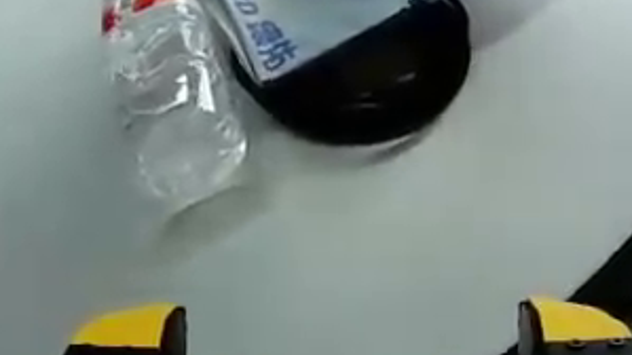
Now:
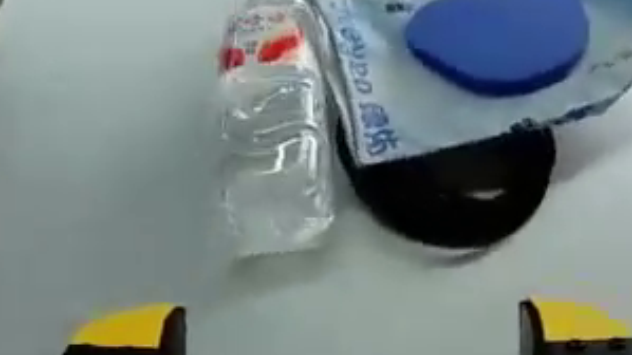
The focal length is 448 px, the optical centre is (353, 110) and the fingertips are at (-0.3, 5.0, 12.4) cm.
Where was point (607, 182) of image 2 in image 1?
[533, 40]
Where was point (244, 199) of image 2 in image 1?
[155, 153]
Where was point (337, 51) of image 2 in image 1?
out of view
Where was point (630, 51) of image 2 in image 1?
out of view
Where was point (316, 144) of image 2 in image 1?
[212, 77]
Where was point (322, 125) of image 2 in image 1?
[214, 57]
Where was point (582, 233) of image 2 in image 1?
[518, 94]
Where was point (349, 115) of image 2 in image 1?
[238, 37]
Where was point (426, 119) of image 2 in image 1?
[319, 20]
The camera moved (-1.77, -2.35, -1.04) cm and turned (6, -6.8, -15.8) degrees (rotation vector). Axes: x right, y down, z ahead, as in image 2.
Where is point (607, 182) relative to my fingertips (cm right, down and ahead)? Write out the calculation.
Same point in image 1: (533, 40)
Lens distortion: too large to triangulate
Depth ≈ 20.9 cm
Right of the camera ≈ 13.6 cm
Down from the camera ≈ 3.9 cm
Offset = (right, down, depth) - fingertips = (13.6, 3.9, 20.9) - (-0.3, 5.0, 12.4) = (13.9, -1.1, 8.5) cm
Would the fingertips close on that exact spot? no
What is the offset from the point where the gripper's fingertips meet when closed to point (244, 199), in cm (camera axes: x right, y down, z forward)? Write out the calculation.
Same point in image 1: (155, 153)
Lens distortion: too large to triangulate
Depth ≈ 18.4 cm
Right of the camera ≈ -4.7 cm
Down from the camera ≈ 3.8 cm
Offset = (right, down, depth) - fingertips = (-4.7, 3.8, 18.4) - (-0.3, 5.0, 12.4) = (-4.4, -1.2, 6.0) cm
Would the fingertips close on that exact spot? no
